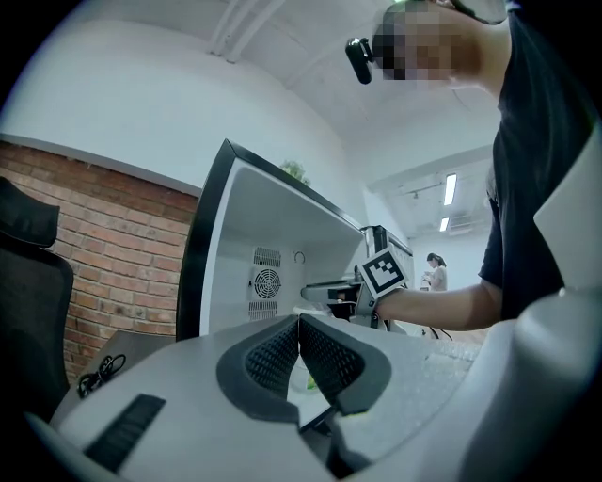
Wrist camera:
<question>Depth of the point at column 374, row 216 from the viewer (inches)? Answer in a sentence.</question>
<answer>The point at column 374, row 216 is at a depth of 59.0 inches.</answer>
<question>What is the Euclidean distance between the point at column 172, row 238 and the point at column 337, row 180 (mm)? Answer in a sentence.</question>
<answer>The point at column 172, row 238 and the point at column 337, row 180 are 1534 millimetres apart.</answer>
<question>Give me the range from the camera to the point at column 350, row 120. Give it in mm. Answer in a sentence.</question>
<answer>Measured from the camera, the point at column 350, row 120 is 1533 millimetres away.</answer>
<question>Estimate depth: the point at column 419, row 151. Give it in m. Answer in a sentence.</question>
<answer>From where the picture was taken, the point at column 419, row 151 is about 1.103 metres away.</answer>
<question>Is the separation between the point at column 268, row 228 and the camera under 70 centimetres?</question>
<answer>yes</answer>
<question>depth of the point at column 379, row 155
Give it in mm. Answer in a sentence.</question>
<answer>The point at column 379, row 155 sits 1427 millimetres from the camera.</answer>
